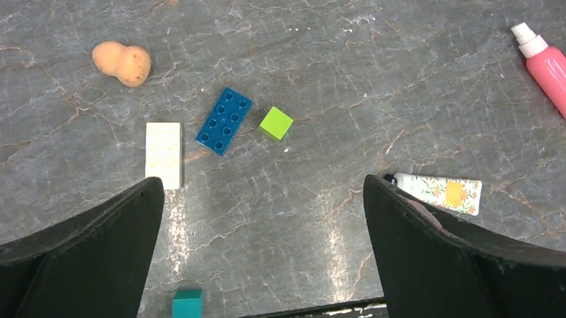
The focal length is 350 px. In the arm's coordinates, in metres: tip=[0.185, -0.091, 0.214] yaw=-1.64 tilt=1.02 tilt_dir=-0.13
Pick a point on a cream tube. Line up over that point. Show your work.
Cream tube: pixel (451, 193)
Going straight down, the gripper lands at: (243, 187)
Gap right in the picture ~ 0.219 m
Gap up in the picture ~ -0.008 m
Picture right, in the arm's axes = (cos(yaw), sin(yaw)) = (cos(-1.64), sin(-1.64)) = (-0.069, -0.998)
Picture up, in the arm's axes = (-sin(yaw), cos(yaw)) = (0.998, -0.069)
Move = gap right * picture right + gap up * picture up = 0.219 * (-0.069, -0.998) + (-0.008) * (0.998, -0.069) = (-0.023, -0.218) m
New position = tip + move = (0.185, -0.091) + (-0.023, -0.218) = (0.162, -0.309) m
Distance to move = sqrt((-0.023)**2 + (-0.218)**2) = 0.219 m
Lined up to begin with (within 0.02 m)? 0.219 >= 0.02, so no
